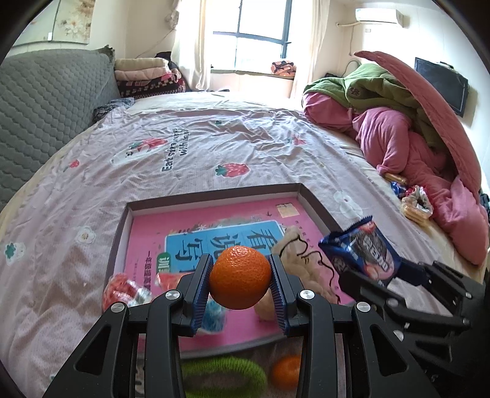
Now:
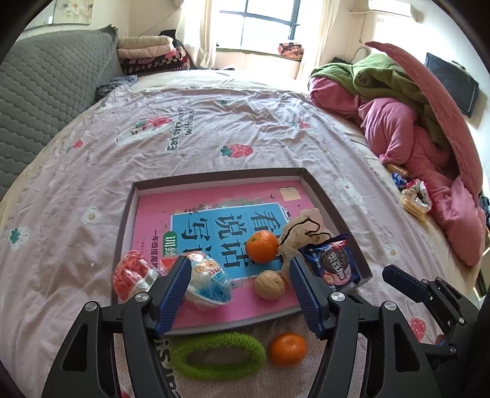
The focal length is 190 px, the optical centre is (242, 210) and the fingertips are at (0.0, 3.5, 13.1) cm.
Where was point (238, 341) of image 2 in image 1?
[235, 366]
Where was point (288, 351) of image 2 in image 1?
[291, 374]
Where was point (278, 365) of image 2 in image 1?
[281, 389]
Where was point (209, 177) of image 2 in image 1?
[204, 196]
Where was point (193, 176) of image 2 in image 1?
[188, 195]
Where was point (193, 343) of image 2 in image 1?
[187, 368]
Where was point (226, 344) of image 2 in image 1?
[222, 369]
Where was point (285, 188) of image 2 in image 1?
[282, 204]
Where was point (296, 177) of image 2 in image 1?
[293, 193]
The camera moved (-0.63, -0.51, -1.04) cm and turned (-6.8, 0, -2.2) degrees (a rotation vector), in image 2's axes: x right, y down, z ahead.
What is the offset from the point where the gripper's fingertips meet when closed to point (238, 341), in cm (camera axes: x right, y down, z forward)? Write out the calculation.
Same point in image 1: (235, 366)
Lens distortion: too large to triangulate
Depth by eye ≈ 13.7 cm
Right of the camera ≈ -0.3 cm
Down from the camera ≈ 11.5 cm
Offset = (right, down, depth) − fingertips = (-0.3, 11.5, 13.7) − (0.0, 3.5, 13.1) = (-0.3, 8.0, 0.6) cm
Is that point where the fingertips would close? no
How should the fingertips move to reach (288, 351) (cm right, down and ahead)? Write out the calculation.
Same point in image 1: (291, 374)
Lens distortion: too large to triangulate
Depth by eye ≈ 13.9 cm
Right of the camera ≈ 4.4 cm
Down from the camera ≈ 13.3 cm
Offset = (right, down, depth) − fingertips = (4.4, 13.3, 13.9) − (0.0, 3.5, 13.1) = (4.4, 9.8, 0.8) cm
Is that point where the fingertips would close? no
